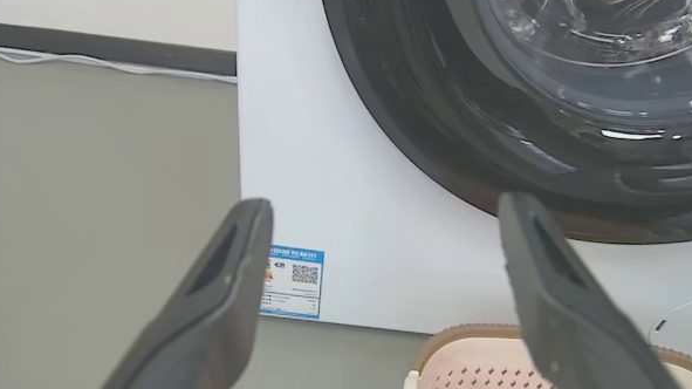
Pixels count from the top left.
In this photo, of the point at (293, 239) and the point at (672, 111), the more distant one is the point at (293, 239).
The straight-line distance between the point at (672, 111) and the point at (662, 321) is 294 mm.
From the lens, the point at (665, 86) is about 470 mm away.
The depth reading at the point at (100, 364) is 644 mm.
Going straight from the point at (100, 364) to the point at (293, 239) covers 250 mm.
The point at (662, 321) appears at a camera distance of 644 mm.
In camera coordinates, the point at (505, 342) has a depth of 549 mm.
